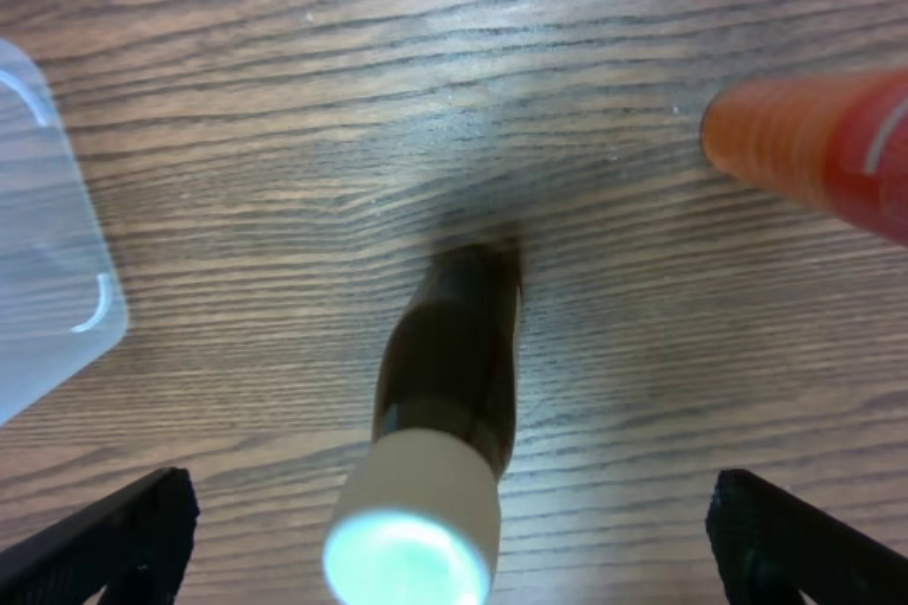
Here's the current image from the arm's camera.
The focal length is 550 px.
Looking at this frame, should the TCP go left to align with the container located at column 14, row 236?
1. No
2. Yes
2

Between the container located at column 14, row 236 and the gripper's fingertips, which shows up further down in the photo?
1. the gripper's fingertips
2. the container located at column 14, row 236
1

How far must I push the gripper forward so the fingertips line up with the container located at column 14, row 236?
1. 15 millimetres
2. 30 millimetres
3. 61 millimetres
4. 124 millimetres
4

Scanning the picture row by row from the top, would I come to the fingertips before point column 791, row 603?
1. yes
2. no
1

